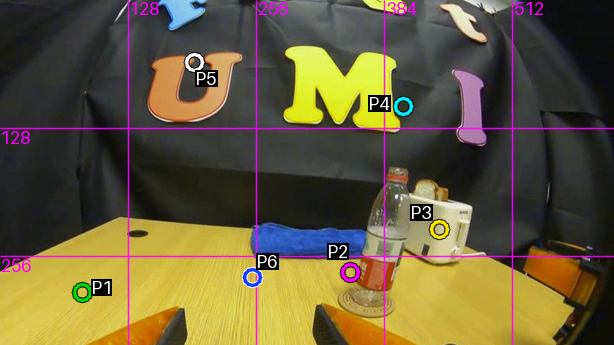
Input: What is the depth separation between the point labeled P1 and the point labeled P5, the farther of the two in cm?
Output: about 49.5 centimeters
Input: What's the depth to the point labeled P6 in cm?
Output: about 36.6 centimeters
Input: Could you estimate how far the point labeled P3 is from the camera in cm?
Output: about 48.0 centimeters
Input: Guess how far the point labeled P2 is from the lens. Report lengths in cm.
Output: about 42.9 centimeters
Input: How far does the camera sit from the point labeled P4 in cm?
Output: about 70.5 centimeters
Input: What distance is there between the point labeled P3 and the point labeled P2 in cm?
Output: about 22.6 centimeters
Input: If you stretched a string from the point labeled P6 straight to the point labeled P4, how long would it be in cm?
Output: about 66.4 centimeters
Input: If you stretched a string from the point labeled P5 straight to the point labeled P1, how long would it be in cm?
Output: about 77.7 centimeters
